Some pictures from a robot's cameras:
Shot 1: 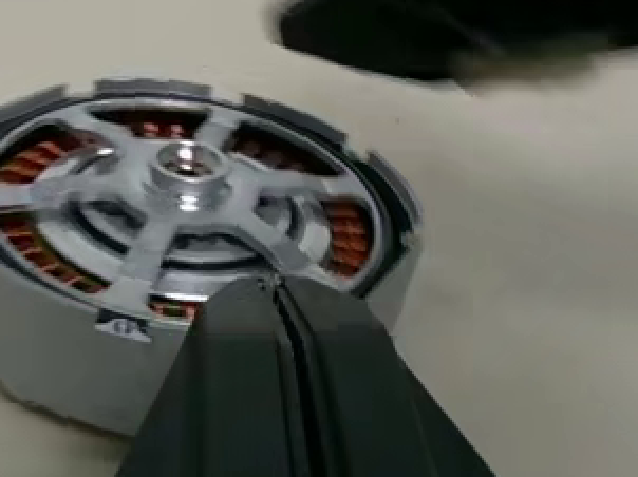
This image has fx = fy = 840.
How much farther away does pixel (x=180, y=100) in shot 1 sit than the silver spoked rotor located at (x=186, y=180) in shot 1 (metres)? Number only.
0.035
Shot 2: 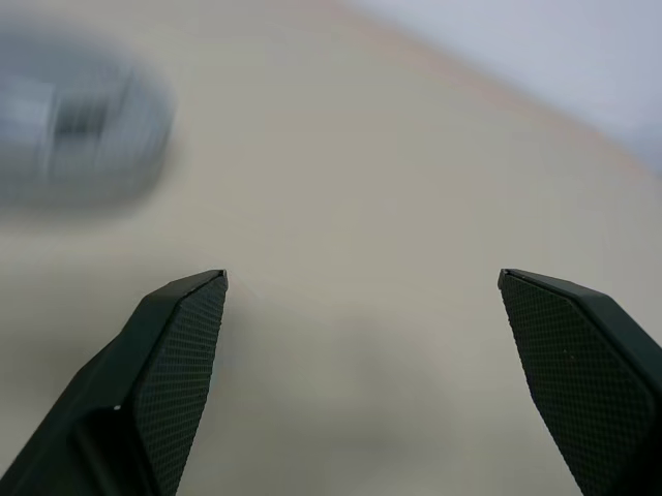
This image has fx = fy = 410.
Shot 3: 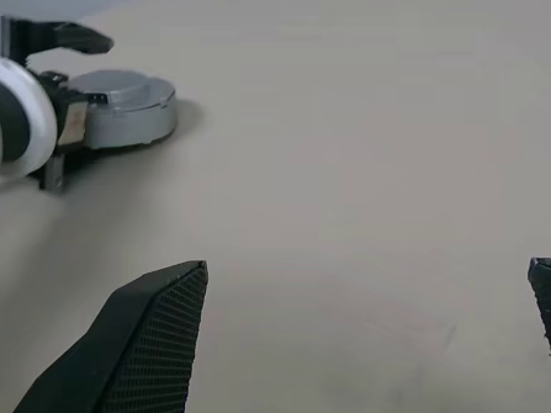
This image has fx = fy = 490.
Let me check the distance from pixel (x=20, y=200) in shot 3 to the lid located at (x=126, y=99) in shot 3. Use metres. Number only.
0.100
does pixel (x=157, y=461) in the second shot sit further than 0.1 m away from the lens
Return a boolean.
false
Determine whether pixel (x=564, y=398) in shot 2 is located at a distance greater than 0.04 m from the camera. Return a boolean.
true
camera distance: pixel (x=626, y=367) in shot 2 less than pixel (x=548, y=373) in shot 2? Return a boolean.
true
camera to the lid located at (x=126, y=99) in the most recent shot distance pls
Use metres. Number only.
0.334
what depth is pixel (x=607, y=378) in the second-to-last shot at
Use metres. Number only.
0.064
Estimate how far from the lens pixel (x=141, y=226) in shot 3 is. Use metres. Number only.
0.297
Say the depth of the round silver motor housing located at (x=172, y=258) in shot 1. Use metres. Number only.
0.147
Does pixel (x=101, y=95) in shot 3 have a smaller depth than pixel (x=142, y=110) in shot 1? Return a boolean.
false
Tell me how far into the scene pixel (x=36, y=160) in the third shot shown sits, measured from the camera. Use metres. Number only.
0.281
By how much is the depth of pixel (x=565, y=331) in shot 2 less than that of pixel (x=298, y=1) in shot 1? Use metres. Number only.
0.066
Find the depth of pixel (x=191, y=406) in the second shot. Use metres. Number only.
0.078
